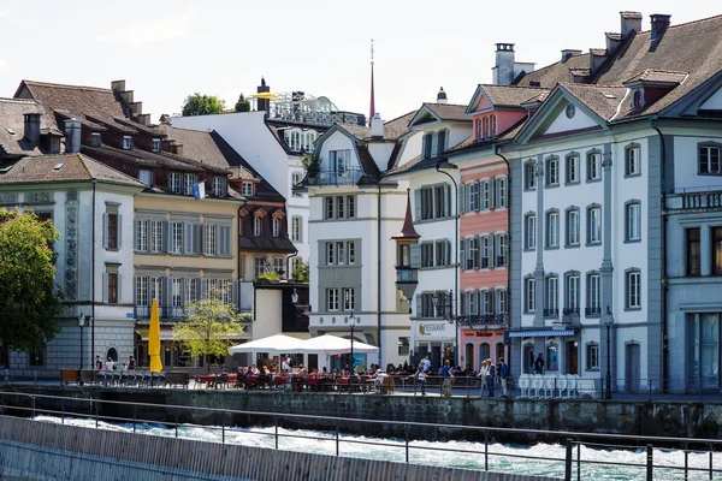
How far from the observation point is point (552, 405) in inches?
2564

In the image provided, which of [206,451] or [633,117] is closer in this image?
[206,451]

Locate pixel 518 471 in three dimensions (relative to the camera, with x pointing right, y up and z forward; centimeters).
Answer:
(316, -466, 4078)

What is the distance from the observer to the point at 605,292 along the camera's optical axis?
75188mm

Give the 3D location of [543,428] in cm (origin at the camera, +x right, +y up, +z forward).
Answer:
(586, -606, 6525)

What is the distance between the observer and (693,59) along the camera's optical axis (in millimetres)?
76438

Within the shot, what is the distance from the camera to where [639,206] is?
73.4m

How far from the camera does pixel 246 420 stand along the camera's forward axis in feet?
255

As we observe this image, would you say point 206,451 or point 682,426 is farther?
point 682,426

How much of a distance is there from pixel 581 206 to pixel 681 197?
6.91 m

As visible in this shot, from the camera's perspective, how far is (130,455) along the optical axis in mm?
42625

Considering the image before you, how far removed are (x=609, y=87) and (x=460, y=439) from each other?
1745cm

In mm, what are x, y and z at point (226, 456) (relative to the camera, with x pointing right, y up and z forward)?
(-2629, -4233, 39750)

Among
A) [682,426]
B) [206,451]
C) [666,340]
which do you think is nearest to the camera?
[206,451]

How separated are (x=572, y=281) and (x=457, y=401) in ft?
35.7

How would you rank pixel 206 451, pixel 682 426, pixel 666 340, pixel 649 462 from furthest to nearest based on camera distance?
pixel 666 340 > pixel 682 426 > pixel 206 451 > pixel 649 462

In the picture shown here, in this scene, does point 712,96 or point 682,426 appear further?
point 712,96

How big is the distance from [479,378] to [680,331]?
8.18 metres

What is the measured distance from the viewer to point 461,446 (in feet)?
209

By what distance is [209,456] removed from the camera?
40.1m

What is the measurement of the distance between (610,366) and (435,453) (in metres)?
17.7

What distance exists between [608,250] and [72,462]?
34.6 meters

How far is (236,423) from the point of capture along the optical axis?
259ft
